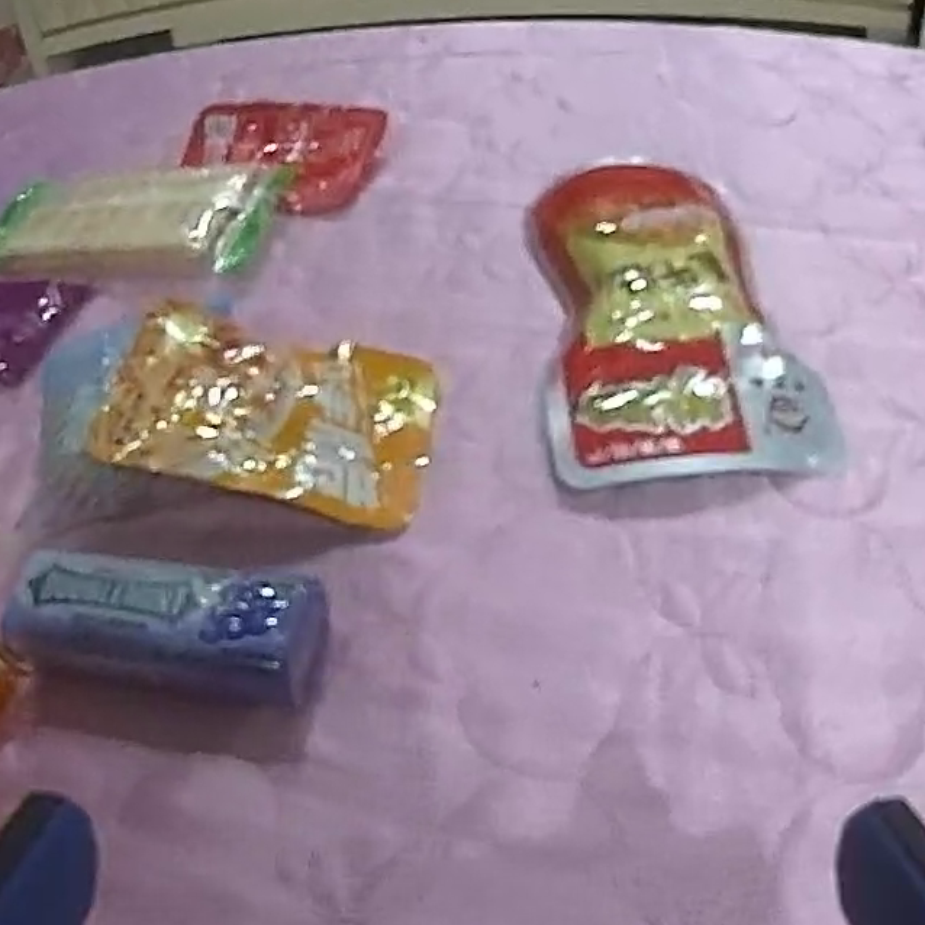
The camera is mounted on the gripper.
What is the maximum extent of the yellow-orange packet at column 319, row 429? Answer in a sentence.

Tip to tip, the yellow-orange packet at column 319, row 429 measures about 8.9 centimetres.

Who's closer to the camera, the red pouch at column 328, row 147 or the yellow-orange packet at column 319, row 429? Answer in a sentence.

Weighing the red pouch at column 328, row 147 against the yellow-orange packet at column 319, row 429 for camera distance, the nearer is the yellow-orange packet.

